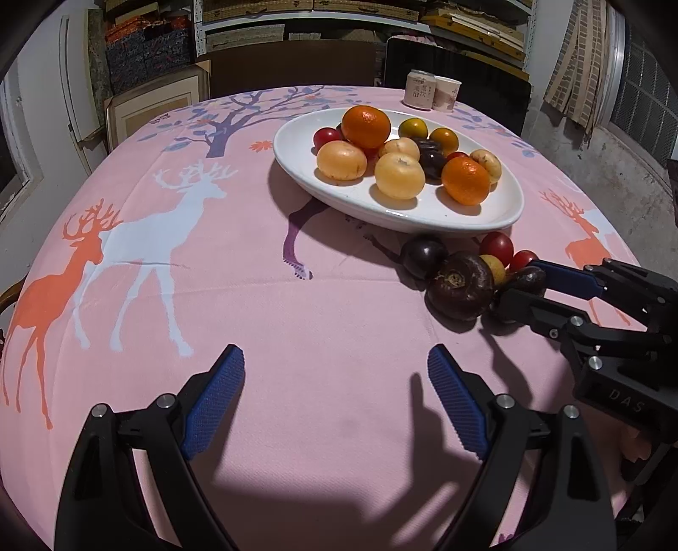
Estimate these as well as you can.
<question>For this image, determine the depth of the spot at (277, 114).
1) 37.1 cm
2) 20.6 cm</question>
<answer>1) 37.1 cm</answer>
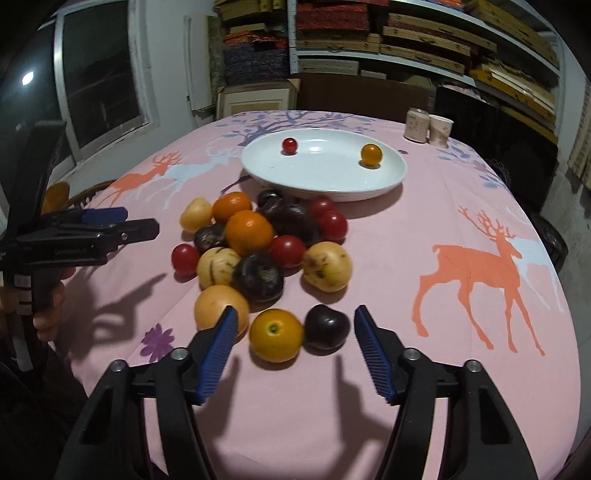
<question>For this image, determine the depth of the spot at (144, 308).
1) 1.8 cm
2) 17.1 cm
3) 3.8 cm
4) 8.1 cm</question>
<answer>2) 17.1 cm</answer>
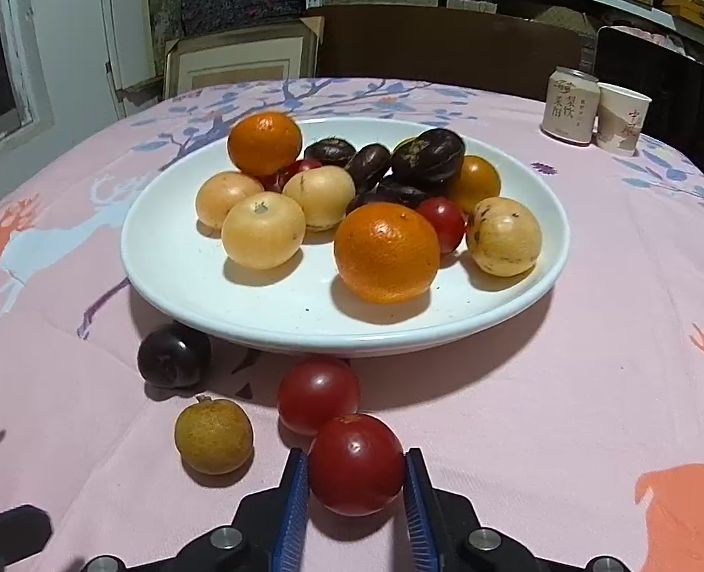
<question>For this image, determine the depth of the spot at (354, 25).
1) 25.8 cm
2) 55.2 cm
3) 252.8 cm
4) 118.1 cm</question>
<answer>4) 118.1 cm</answer>
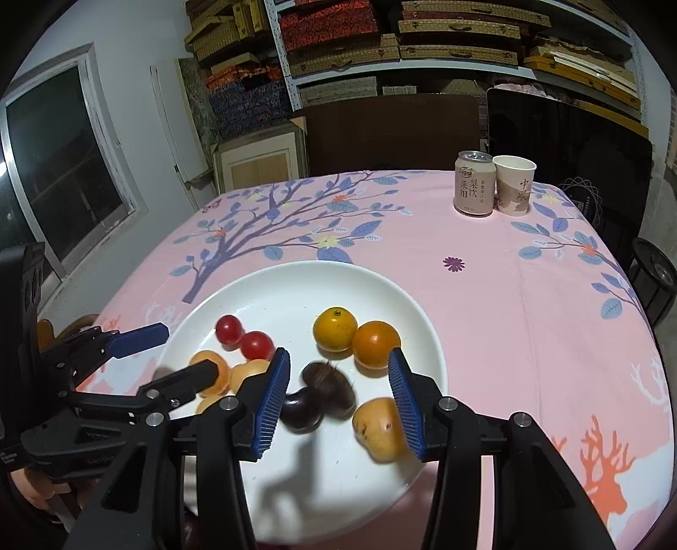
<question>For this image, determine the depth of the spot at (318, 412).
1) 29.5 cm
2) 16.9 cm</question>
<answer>2) 16.9 cm</answer>
